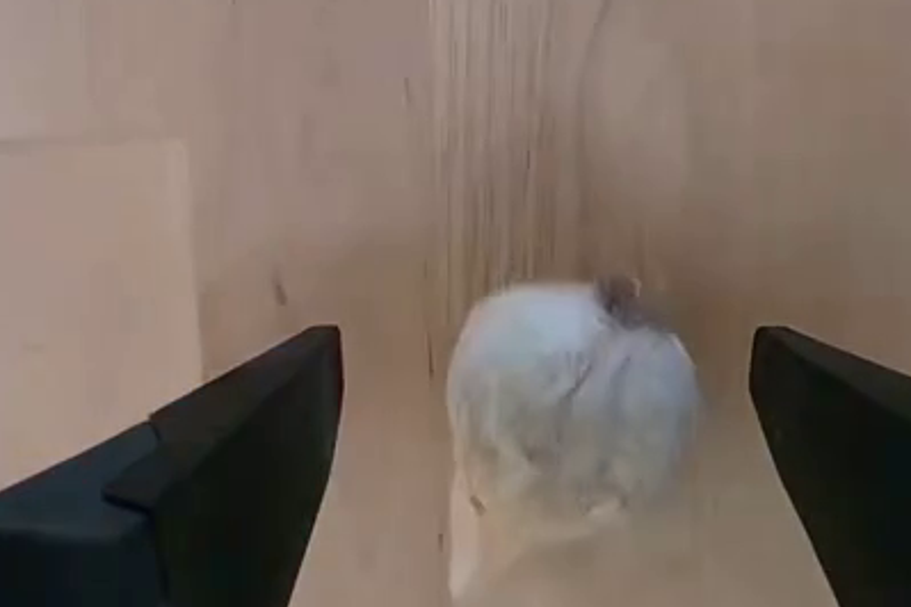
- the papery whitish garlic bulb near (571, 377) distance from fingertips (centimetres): 1.0
